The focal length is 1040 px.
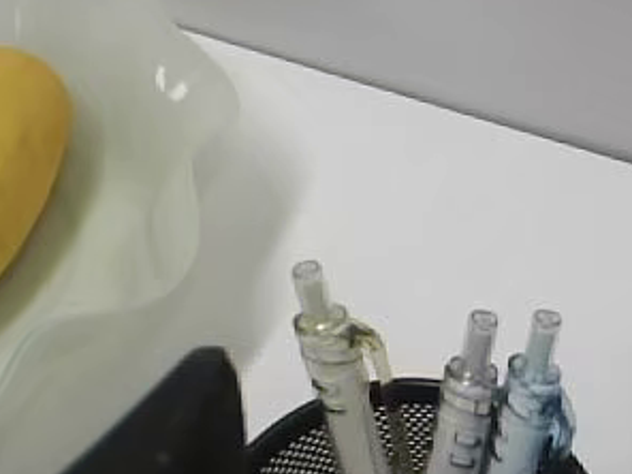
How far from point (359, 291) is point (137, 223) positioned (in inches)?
3.28

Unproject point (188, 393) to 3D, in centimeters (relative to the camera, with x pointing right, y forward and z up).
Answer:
(-1.2, 10.7, -1.6)

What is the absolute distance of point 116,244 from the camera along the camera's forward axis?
0.381 meters

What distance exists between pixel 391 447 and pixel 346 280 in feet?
0.467

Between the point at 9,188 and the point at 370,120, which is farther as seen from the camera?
the point at 370,120

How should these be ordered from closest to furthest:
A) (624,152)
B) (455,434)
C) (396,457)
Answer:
(455,434), (396,457), (624,152)

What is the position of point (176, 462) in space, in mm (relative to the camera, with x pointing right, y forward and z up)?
(-12, 98, -20)

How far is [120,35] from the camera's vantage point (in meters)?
0.397

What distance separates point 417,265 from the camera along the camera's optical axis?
351 mm

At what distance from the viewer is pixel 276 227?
1.229 feet

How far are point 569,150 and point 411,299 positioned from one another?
3.41 inches

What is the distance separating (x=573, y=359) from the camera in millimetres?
313

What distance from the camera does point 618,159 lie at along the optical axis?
0.370 meters

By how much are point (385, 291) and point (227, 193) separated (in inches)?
3.02

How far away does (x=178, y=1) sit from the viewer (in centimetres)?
44.3

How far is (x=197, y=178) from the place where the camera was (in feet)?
1.297

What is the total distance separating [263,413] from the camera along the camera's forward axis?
0.323 metres

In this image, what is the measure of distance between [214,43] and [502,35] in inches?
5.48

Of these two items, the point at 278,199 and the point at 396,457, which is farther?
the point at 278,199

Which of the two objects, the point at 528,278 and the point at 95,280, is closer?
the point at 528,278

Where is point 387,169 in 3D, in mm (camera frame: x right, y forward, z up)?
(26, 384, 25)

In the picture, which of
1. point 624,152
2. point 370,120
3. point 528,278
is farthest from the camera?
point 370,120

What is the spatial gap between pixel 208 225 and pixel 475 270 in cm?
9.8
